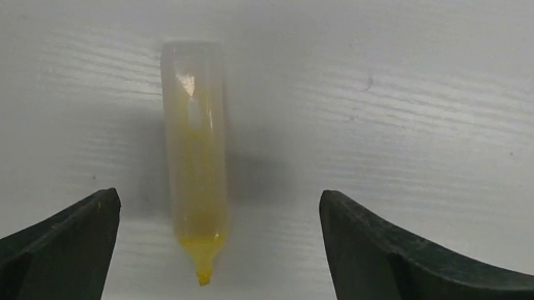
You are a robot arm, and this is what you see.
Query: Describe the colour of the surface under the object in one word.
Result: White
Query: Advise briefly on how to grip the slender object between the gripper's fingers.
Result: Gently, across its narrow middle.
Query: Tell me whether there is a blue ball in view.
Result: No, there isn't.
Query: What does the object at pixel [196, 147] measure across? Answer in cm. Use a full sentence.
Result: The estimated width of the object at pixel [196, 147] is 2.3cm.
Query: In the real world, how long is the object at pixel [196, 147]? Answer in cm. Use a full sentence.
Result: The estimated length of the object at pixel [196, 147] is 10.3cm.
